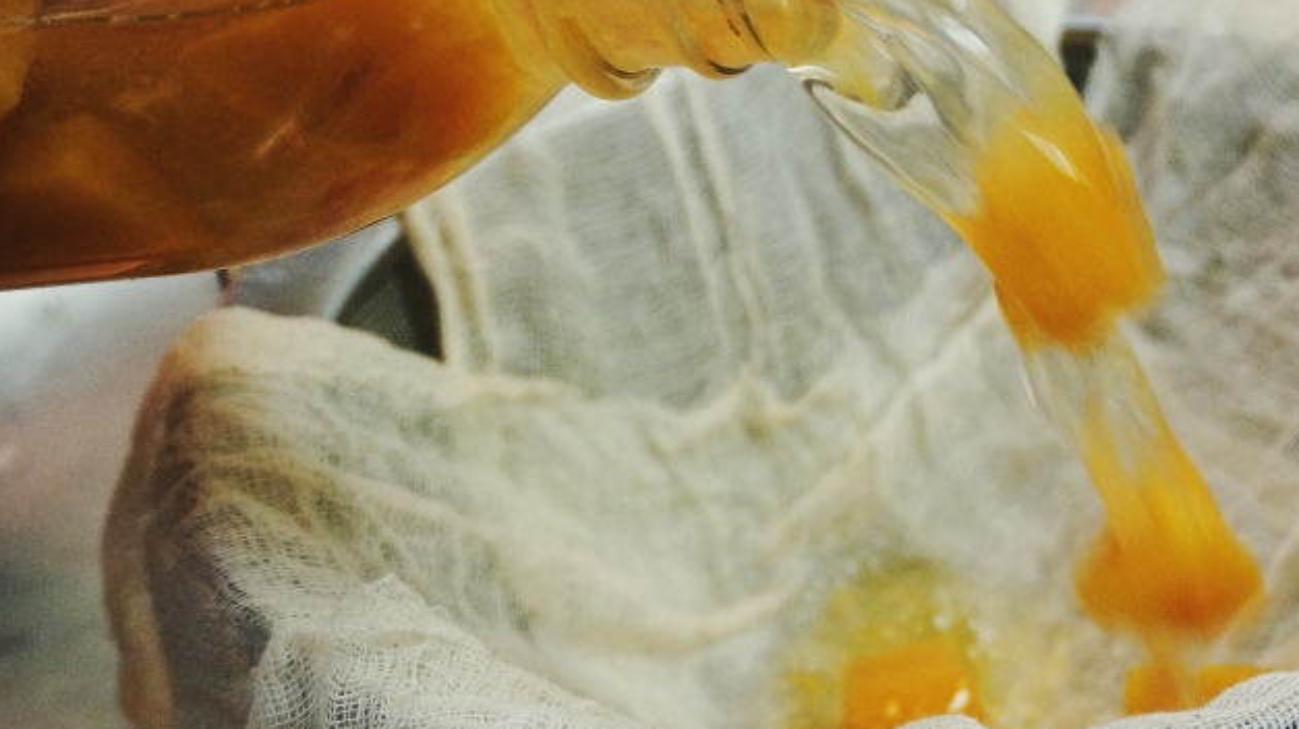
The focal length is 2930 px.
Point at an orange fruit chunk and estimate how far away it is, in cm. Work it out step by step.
Position in the image: (344, 85)
Opposite edges: (166, 162), (514, 17)
Apparent span = sqrt((514 - 166)^2 + (162 - 17)^2) = 377 px
Actual span ≈ 4.1 cm
Distance from the camera = focal length * actual span / apparent span = 2930 * 4.1 / 377 = 31.9 cm
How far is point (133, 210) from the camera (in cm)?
31.7
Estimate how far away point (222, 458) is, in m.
0.357
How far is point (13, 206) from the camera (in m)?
0.314
